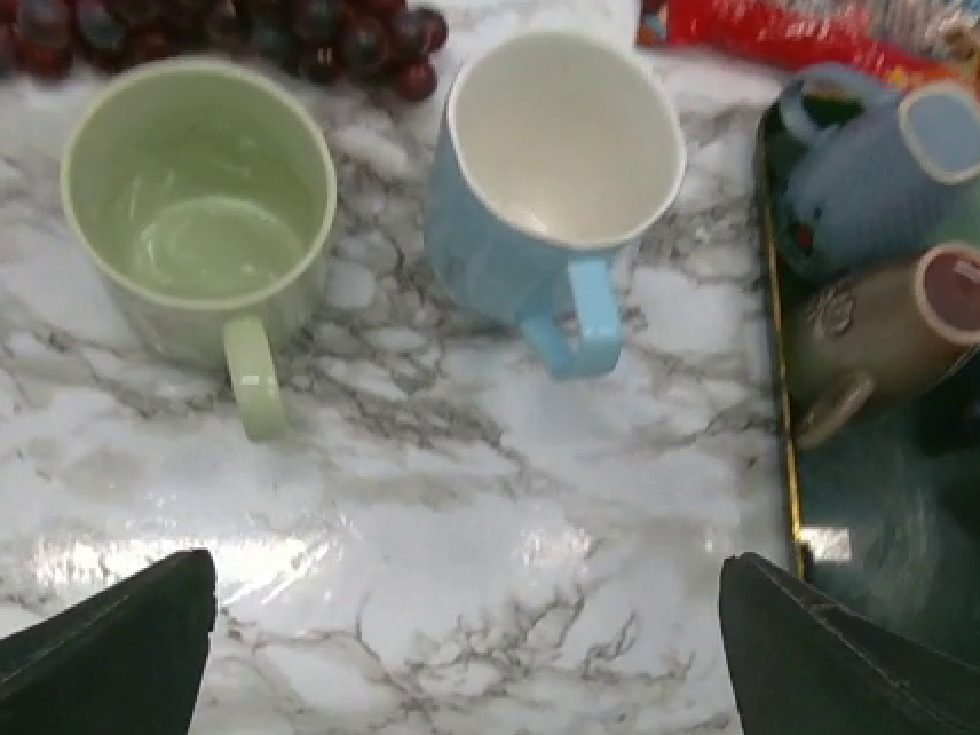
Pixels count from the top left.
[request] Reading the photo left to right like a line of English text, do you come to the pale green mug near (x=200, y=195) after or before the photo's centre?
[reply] Before
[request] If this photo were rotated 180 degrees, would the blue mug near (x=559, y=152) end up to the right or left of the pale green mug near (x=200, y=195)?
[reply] Left
